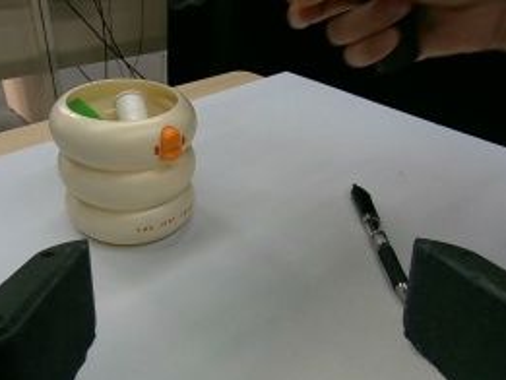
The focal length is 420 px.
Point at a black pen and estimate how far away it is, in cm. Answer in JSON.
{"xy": [361, 198], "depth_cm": 37.9}
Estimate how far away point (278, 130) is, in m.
0.51
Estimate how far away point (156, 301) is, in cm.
28.1
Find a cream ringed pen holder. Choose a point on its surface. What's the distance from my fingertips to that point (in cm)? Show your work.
Where the fingertips would meet: at (253, 260), depth ≈ 11.4 cm
Cream ringed pen holder: at (119, 103), depth ≈ 32.5 cm
Ahead = object depth − fingertip depth = 32.5 − 11.4 = 21.1 cm
Right of the fingertips ≈ -8.5 cm
Down from the fingertips ≈ -10.7 cm
Distance = √(ahead² + right² + down²) = √(21.1² + (-8.5)² + (-10.7)²) = 25.1 cm
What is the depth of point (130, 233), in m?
0.31
